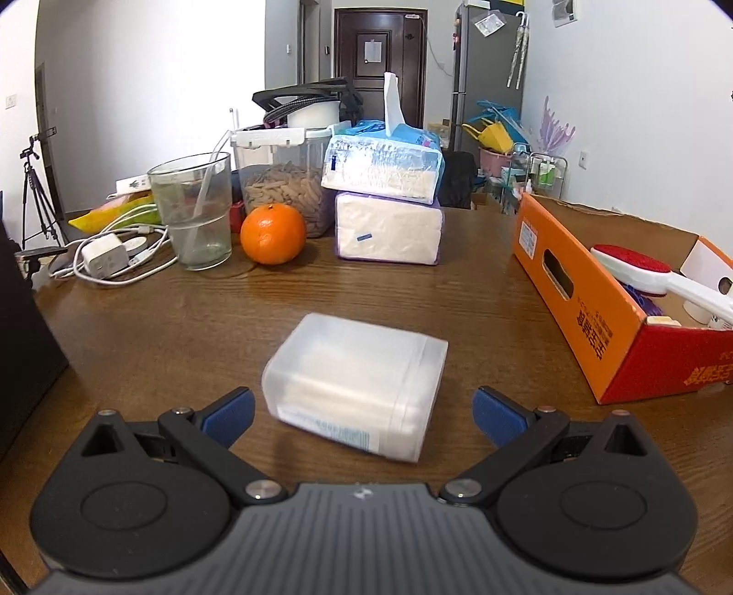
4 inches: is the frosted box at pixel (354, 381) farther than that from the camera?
yes
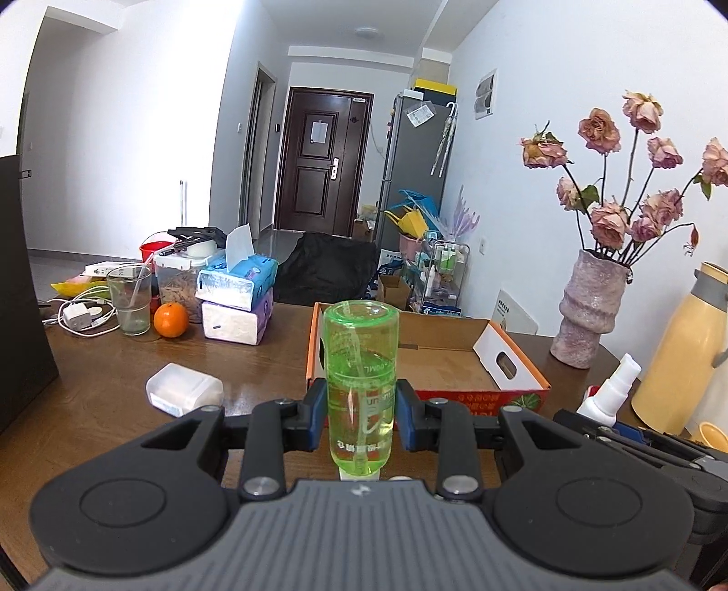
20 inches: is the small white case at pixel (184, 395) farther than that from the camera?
no
